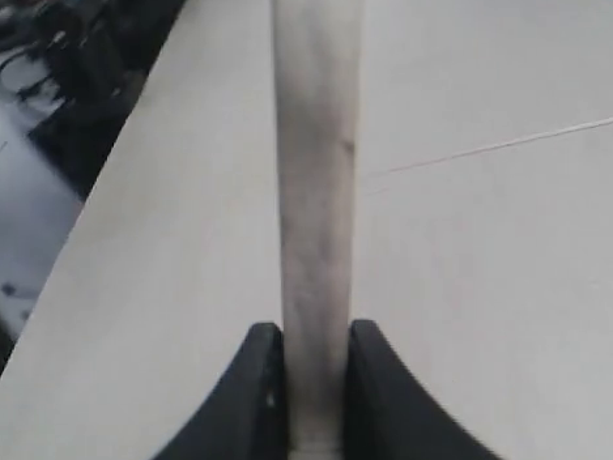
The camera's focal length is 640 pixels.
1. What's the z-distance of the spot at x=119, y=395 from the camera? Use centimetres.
~53.2 cm
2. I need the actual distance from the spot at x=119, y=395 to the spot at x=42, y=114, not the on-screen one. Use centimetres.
~81.0 cm
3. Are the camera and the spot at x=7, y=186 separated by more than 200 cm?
Nope
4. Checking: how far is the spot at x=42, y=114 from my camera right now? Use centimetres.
~118.2 cm
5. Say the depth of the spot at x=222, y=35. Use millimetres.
~1133 mm
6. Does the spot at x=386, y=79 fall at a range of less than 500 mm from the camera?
Nope
